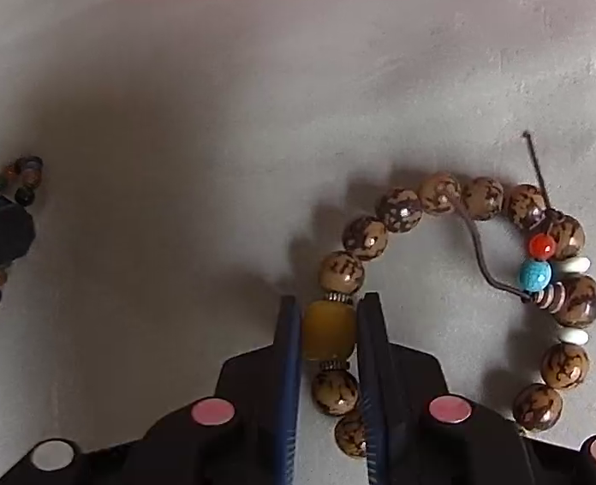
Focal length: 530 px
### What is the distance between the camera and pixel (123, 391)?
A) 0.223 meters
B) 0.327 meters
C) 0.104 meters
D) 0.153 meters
D)

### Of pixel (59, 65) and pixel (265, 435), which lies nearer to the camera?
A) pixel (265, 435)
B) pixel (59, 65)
A)

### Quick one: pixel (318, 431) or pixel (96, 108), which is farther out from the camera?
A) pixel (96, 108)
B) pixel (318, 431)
A)

